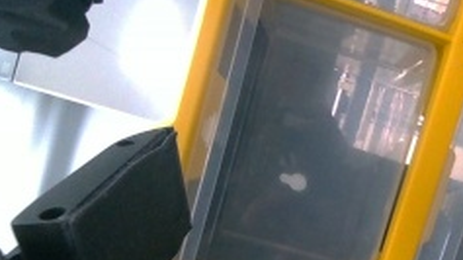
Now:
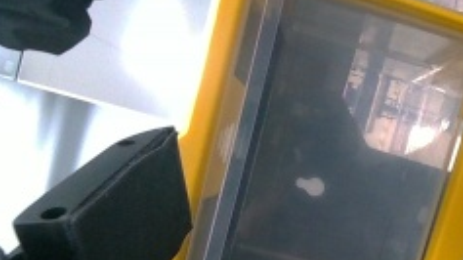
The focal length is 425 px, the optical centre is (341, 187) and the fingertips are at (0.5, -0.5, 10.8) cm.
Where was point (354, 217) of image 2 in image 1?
[328, 207]
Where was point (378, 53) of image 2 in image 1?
[350, 57]
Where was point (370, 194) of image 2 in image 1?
[342, 186]
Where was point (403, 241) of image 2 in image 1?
[369, 228]
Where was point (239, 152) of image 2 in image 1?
[220, 137]
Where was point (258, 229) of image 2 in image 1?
[242, 217]
